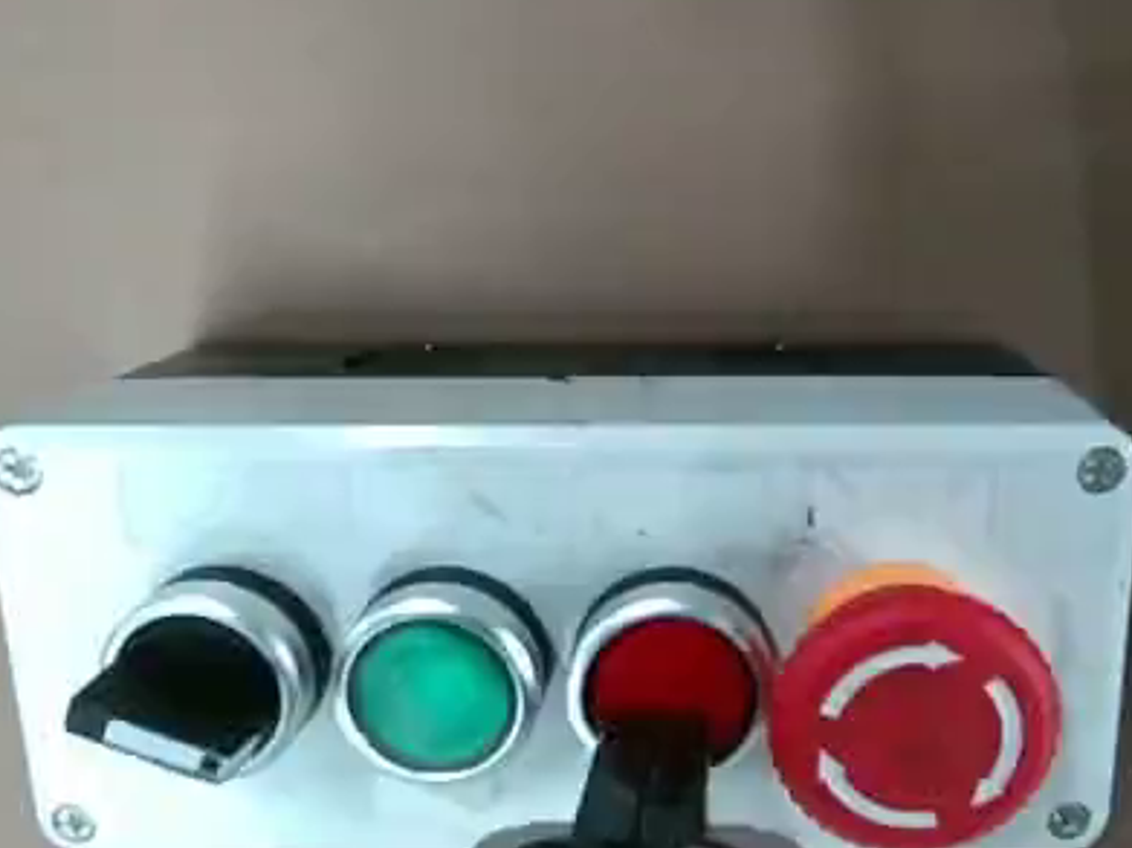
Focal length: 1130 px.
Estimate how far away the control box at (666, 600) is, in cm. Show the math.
Real span ≈ 16.8 cm
Endpoints: (1, 600), (1130, 600)
Span in pixels = 1130 − 1 = 1129 px
Distance = focal length × real span / span in pixels = 1130 × 16.8 / 1129 = 16.8 cm
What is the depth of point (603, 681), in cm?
15.7
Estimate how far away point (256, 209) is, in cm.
21.7
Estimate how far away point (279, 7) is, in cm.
20.7
